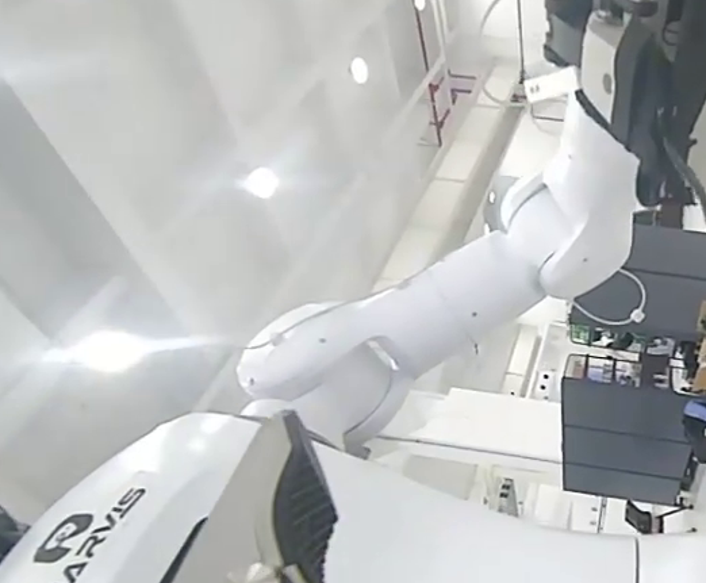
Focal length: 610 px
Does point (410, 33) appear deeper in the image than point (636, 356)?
Yes.
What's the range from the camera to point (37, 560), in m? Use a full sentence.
Measured from the camera, point (37, 560) is 0.43 meters away.
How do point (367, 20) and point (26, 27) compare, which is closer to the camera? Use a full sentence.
In the comparison between point (367, 20) and point (26, 27), the closer to the camera is point (26, 27).
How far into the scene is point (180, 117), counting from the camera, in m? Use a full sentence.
The camera is separated from point (180, 117) by 5.19 meters.
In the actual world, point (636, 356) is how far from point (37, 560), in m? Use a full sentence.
The vector from point (636, 356) to point (37, 560) has a length of 4.55 meters.
